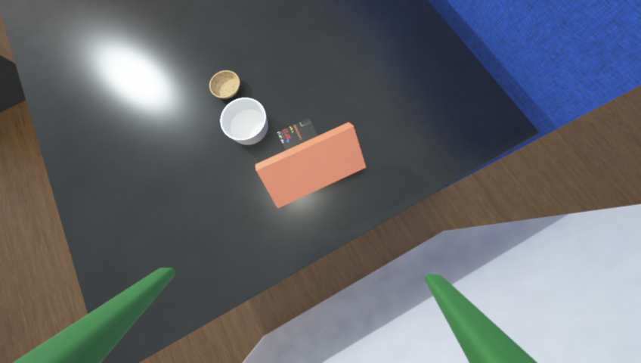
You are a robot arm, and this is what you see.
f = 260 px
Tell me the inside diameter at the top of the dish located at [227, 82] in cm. 5.3
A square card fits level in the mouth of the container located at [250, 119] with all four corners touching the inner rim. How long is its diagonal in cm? 7.4
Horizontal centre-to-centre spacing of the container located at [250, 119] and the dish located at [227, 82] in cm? 9.3
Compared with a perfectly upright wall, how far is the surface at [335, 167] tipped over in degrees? 45
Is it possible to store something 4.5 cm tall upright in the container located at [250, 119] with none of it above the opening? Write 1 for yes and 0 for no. 0
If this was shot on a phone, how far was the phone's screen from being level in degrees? 14
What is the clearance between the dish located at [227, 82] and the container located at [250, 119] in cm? 2.8
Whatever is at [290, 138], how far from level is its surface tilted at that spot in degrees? 0
